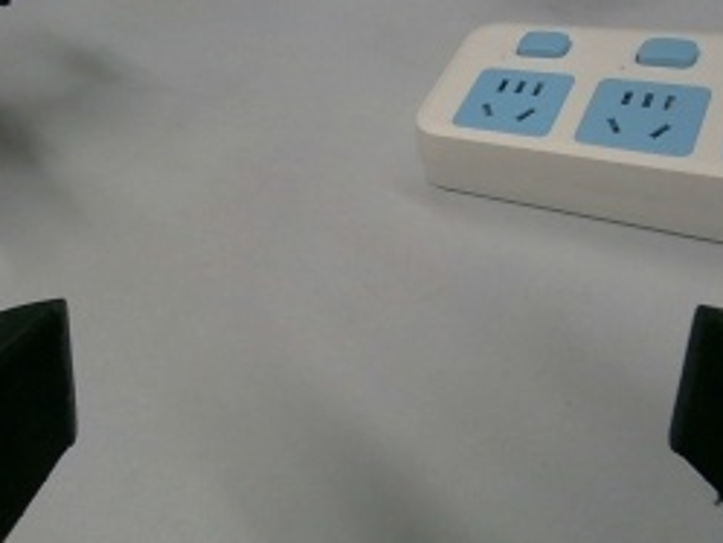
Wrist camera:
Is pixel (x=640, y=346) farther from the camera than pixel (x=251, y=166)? No
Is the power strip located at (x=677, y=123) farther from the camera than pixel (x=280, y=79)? No
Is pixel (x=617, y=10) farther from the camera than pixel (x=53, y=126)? No
